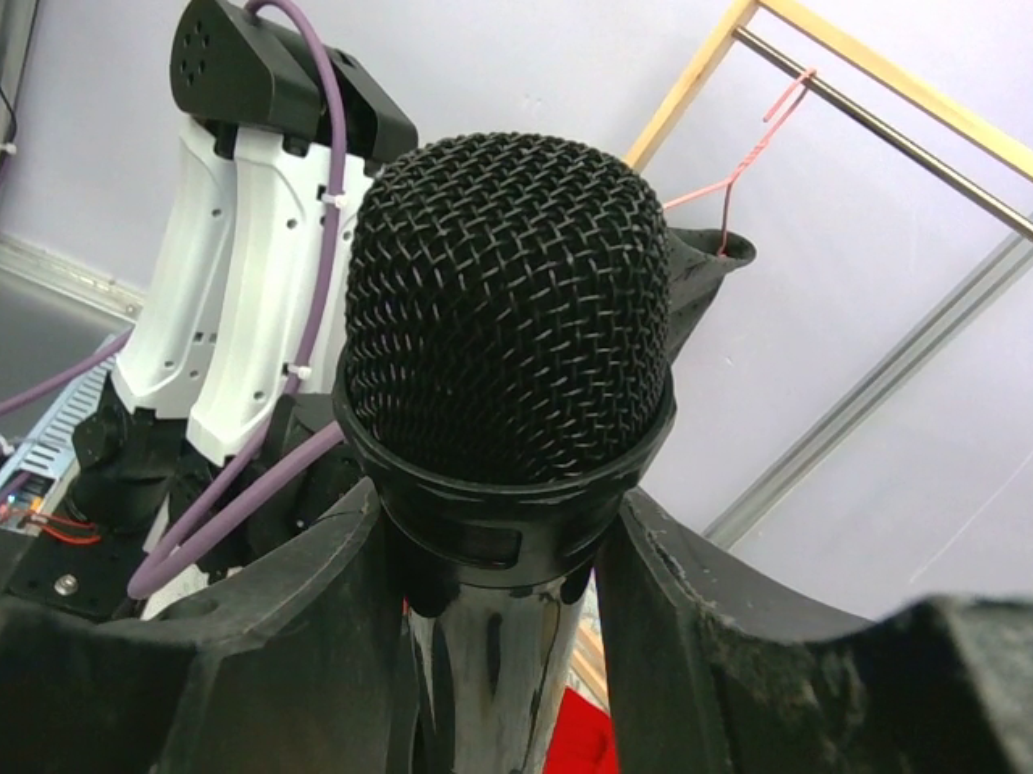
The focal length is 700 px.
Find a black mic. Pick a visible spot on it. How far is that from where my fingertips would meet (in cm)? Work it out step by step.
Where the fingertips would meet: pixel (501, 481), depth ≈ 14.9 cm
Black mic: pixel (506, 395), depth ≈ 9.1 cm
Ahead = object depth − fingertip depth = 9.1 − 14.9 = -5.8 cm
Right of the fingertips ≈ 0.1 cm
Down from the fingertips ≈ -1.8 cm
Total distance = √(ahead² + right² + down²) = √((-5.8)² + 0.1² + (-1.8)²) = 6.1 cm
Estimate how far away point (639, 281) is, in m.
0.091
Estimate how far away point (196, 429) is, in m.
0.382
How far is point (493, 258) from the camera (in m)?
0.086
